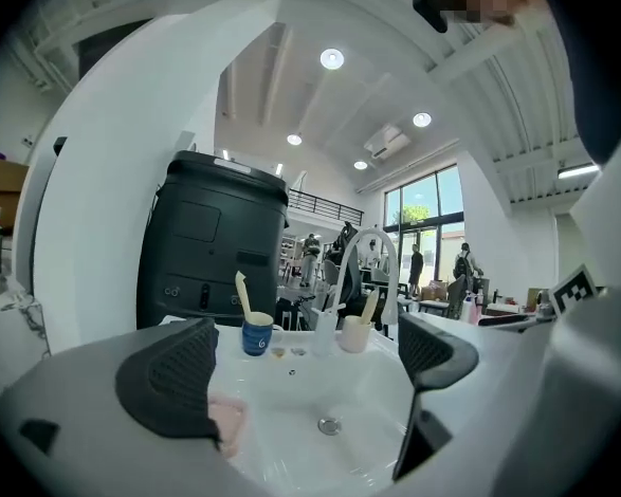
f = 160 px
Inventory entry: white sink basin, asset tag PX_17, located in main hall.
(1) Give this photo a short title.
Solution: Gripper over a white sink
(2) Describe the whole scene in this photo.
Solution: A gripper with dark pads is held over a white sink that has a curved white faucet and two cups, one blue and one pale, each with a cream-coloured handle sticking out. A large black case stands behind the sink on the left. Beyond it is a bright, high-ceilinged room with tall windows, a railed upper level and several people in the background.
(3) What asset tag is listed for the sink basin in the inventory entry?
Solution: The asset tag listed for the sink basin is PX_17.
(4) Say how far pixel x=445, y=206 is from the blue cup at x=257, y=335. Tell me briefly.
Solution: Straight line: 5.93 m.
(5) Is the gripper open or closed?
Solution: The gripper is open, with its two jaws wide apart.
